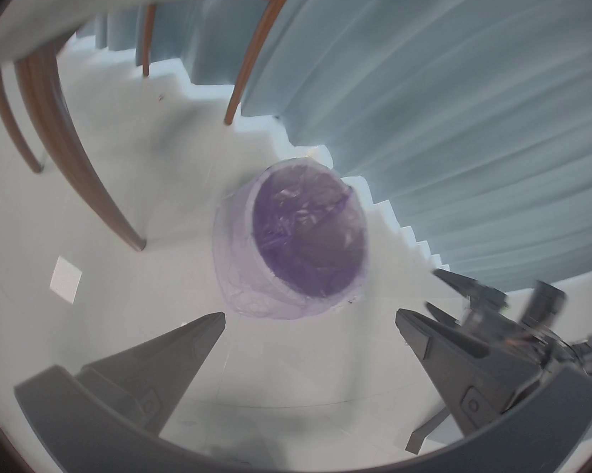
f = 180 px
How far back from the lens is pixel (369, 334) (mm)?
around 635 millimeters
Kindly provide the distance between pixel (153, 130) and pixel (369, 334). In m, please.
around 0.967 meters
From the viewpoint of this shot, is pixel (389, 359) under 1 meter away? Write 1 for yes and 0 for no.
1
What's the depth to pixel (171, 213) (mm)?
around 380 millimeters
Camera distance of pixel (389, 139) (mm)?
around 460 millimeters
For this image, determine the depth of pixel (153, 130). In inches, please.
around 14.7 inches
